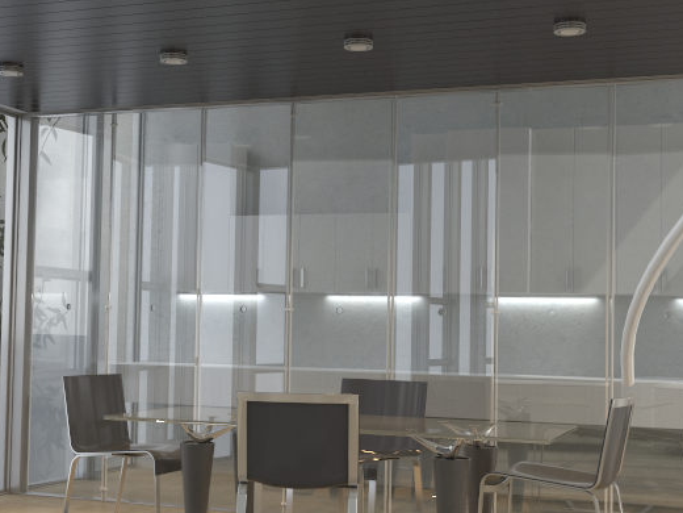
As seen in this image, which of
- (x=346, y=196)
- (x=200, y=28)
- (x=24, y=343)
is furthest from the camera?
(x=24, y=343)

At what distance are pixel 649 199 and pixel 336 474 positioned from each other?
110 inches

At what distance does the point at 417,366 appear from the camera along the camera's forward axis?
7.23 meters

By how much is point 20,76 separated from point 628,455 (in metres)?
4.25

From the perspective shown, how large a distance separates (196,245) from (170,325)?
1.87ft

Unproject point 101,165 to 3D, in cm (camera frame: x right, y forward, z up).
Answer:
(-167, 802, 63)

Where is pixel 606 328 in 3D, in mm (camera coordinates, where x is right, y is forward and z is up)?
(1544, 6899, -420)

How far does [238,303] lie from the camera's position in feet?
25.1

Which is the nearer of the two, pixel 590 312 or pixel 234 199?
pixel 590 312

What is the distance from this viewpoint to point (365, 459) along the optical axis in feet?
19.8

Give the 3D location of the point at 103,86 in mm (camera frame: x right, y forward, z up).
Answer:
(-1495, 7248, 1066)

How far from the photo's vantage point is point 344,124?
24.5 ft

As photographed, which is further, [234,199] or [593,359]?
[234,199]

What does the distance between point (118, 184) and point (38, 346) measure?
130cm

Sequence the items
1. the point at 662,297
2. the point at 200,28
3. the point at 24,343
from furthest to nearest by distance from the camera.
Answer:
the point at 24,343 → the point at 662,297 → the point at 200,28

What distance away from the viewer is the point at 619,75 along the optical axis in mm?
6809

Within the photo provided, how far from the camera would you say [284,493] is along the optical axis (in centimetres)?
742

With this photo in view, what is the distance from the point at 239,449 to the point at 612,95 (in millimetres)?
3280

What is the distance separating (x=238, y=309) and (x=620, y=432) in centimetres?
299

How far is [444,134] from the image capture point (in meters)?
7.26

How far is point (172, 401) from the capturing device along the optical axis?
7.76 metres

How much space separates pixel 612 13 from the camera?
217 inches

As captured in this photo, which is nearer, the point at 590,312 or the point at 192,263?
the point at 590,312
